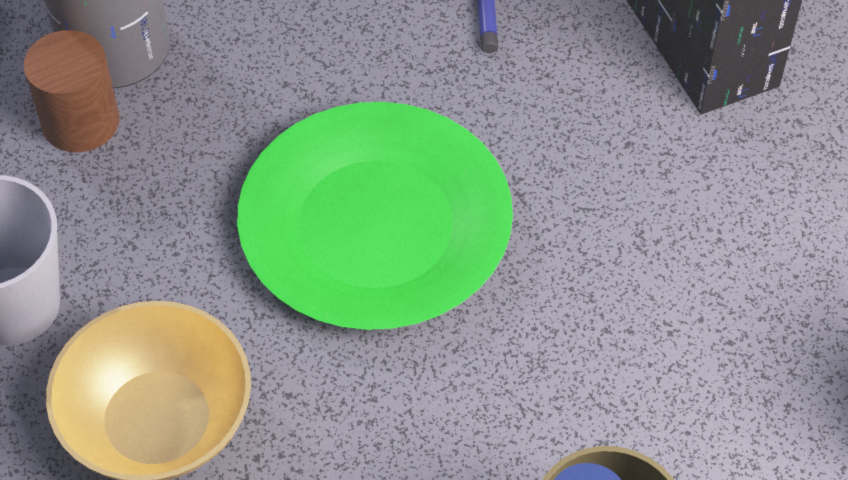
Tell me how far into the scene the plate at pixel (x=375, y=215) sits, measured from the camera. Tell me briefly.
Answer: Somewhere near 112.4 cm.
Is the gap between the camera and the surface at (x=296, y=327) smaller than 230 cm? Return a boolean.
Answer: true
How far into the scene is the surface at (x=414, y=119), counting from the camera? Answer in a sentence.
Answer: It's 115.1 cm away.
